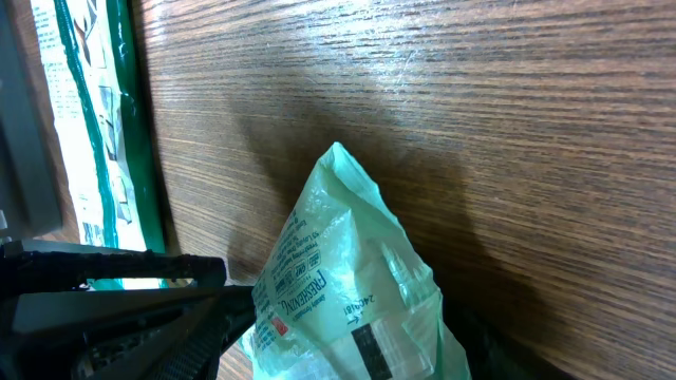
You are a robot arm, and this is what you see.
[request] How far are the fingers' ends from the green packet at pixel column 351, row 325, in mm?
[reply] 19 millimeters
